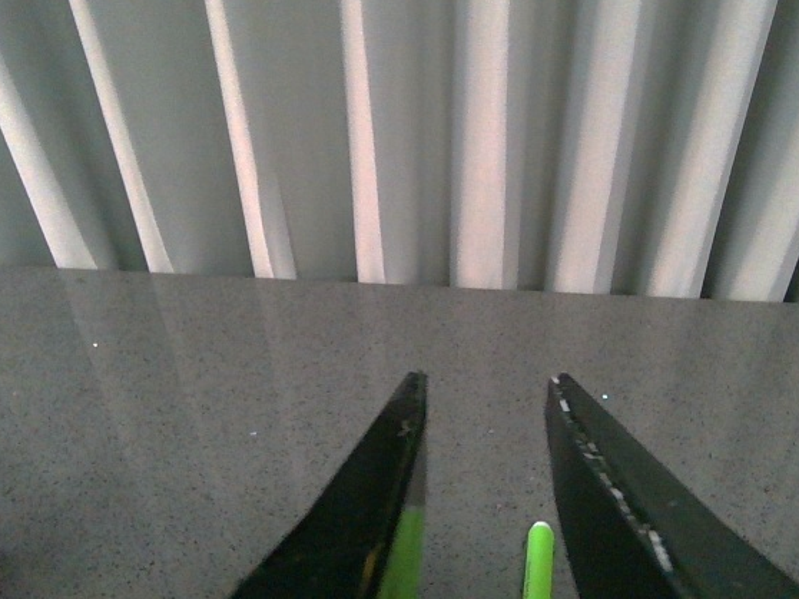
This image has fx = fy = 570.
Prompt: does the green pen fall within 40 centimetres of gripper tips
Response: yes

